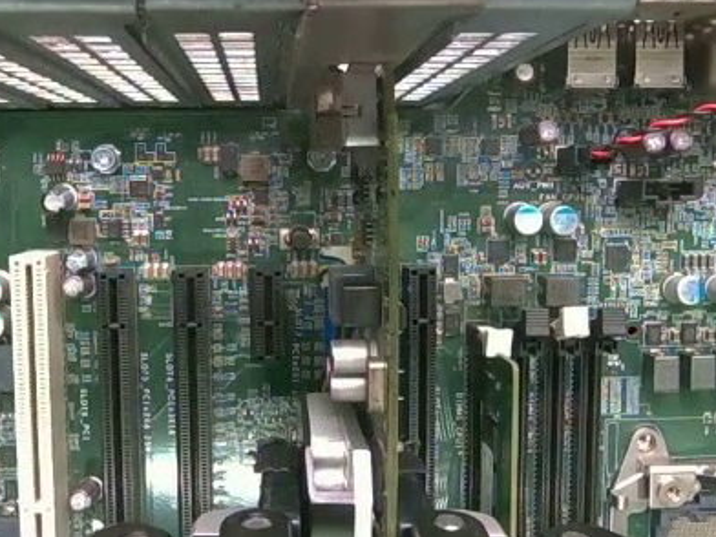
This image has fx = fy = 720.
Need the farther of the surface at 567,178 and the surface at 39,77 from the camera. surface at 567,178
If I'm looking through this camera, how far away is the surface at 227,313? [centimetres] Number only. 19.7
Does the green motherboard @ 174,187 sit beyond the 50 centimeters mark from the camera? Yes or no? no
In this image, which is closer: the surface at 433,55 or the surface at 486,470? surface at 433,55
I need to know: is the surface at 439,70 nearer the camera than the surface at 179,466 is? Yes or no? yes
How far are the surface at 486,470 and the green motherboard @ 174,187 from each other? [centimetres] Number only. 11.6
